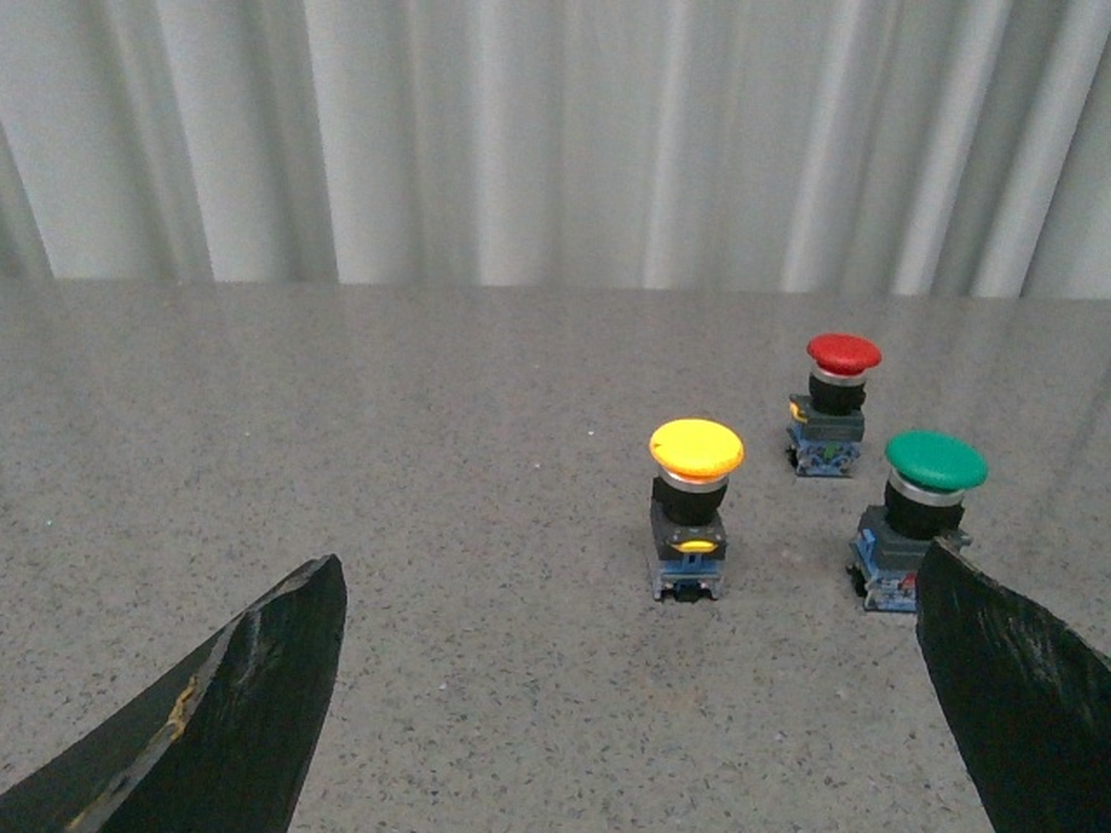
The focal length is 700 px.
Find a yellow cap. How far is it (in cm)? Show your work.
Position in the image: (700, 450)
Endpoints: (649, 444), (743, 453)
Size in pixels = sqrt((743 - 649)^2 + (453 - 444)^2) = 94 px
Real size ≈ 3.8 cm
Distance = focal length * real size / size in pixels = 700 * 3.8 / 94 = 28.3 cm
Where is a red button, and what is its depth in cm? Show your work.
Position in the image: (842, 354)
Endpoints: (809, 354), (880, 354)
Size in pixels = 880 - 809 = 71 px
Real size ≈ 3.6 cm
Distance = focal length * real size / size in pixels = 700 * 3.6 / 71 = 35.5 cm
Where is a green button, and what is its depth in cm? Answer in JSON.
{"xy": [934, 460], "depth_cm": 27.0}
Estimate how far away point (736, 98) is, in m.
0.624
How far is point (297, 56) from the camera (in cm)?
61.9
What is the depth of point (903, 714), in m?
0.257
